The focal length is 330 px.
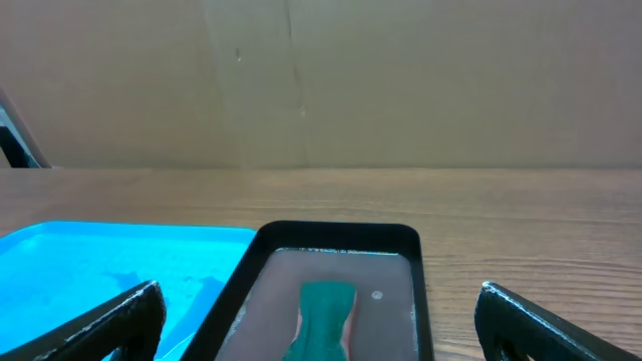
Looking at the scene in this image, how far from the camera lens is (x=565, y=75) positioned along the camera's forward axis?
486mm

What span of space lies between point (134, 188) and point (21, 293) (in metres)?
0.29

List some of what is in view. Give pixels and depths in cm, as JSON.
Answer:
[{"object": "black tray", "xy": [262, 252], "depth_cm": 39.3}, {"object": "cardboard wall", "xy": [321, 80], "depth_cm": 57.2}]

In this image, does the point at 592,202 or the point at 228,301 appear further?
the point at 592,202

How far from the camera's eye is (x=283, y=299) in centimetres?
33.7

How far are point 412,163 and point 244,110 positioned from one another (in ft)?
1.11

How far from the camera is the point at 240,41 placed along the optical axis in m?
0.57

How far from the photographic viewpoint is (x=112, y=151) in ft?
2.55

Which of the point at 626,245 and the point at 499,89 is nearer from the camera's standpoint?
the point at 626,245

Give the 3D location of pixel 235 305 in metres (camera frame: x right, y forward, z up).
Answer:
(-0.082, 0.323, -0.125)

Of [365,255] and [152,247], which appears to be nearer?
[365,255]

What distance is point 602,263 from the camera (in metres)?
0.34

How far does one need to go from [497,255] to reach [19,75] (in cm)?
102.8

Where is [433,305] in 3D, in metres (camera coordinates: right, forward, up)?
(0.113, 0.315, -0.123)

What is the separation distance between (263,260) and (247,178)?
27.6 cm

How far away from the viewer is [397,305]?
31.7 centimetres

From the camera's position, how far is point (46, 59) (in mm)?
699

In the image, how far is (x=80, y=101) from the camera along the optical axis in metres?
0.73
